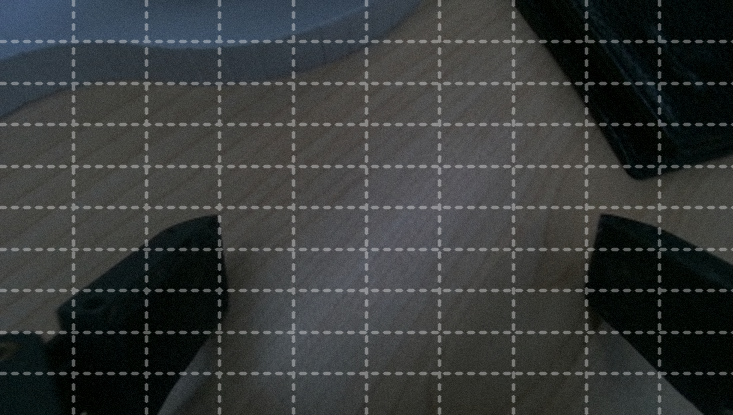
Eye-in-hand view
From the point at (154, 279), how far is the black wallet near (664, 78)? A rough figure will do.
~5 inches.
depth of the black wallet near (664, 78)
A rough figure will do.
~4 inches.
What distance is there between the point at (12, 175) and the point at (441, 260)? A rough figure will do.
~5 inches.
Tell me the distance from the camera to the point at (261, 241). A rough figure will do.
~4 inches.
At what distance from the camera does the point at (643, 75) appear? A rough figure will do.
~4 inches.
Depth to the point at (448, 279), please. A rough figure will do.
~4 inches.
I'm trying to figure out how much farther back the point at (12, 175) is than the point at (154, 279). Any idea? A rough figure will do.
~2 inches.
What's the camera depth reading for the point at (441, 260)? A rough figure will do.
~4 inches.
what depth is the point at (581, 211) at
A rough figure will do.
~4 inches.
